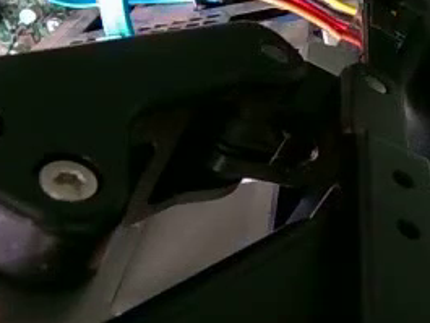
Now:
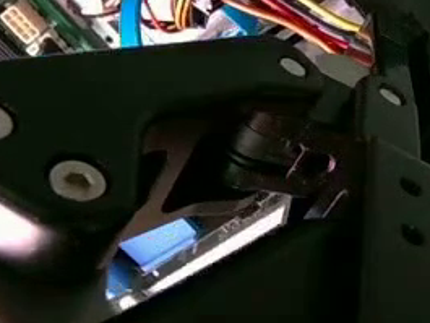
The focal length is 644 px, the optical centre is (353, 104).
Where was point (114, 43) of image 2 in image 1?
out of view
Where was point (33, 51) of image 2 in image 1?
out of view
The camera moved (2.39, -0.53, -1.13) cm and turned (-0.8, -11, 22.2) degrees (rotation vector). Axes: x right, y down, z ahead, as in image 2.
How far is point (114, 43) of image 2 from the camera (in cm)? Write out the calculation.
Match in image 1: out of view, so can't triangulate
Depth ≈ 35.0 cm
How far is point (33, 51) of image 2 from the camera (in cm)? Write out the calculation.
Match in image 1: out of view, so can't triangulate
Depth ≈ 33.3 cm
